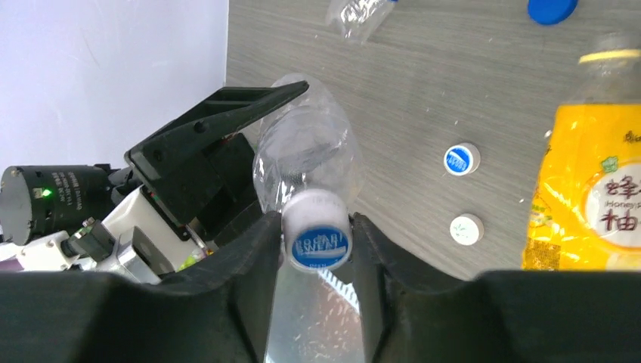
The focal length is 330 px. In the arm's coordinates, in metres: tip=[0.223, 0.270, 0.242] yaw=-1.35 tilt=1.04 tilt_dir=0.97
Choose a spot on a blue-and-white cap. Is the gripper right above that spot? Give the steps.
Blue-and-white cap: pixel (318, 238)
Spot straight below the gripper: (508, 168)
Offset right in the image ≈ 0.015 m (as if seen from straight overhead; perspective puts the point's pixel left of the landing spot)
Offset up in the image ≈ -0.002 m
Image right, in the arm's axes = (cos(yaw), sin(yaw)) = (cos(-1.35), sin(-1.35)) = (0.219, -0.976)
Image up, in the arm's axes = (-sin(yaw), cos(yaw)) = (0.976, 0.219)
Move = offset right × image right + offset up × image up = 0.015 × (0.219, -0.976) + (-0.002) × (0.976, 0.219) = (0.001, -0.015) m
Goal = tip + move = (0.223, 0.270) + (0.001, -0.015) = (0.224, 0.255) m
Length of the move = √(0.001² + (-0.015)²) = 0.015 m
Lined up (within 0.02 m)? 0.015 < 0.02, so yes
